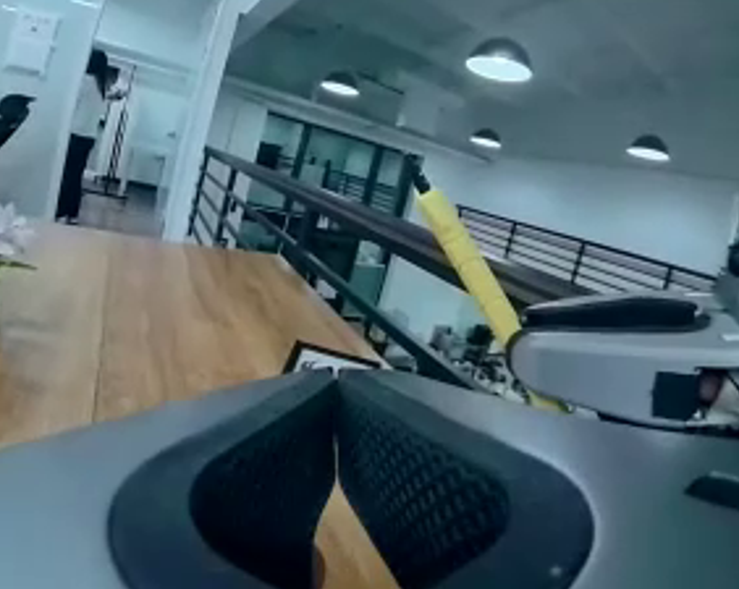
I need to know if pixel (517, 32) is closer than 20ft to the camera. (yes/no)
Yes
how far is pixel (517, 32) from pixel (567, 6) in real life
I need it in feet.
That's roughly 2.6ft.
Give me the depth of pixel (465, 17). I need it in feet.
Estimated at 12.2ft.
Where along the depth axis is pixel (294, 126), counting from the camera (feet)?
Roughly 17.5ft.
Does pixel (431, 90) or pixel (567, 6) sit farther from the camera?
Pixel (431, 90) is more distant.
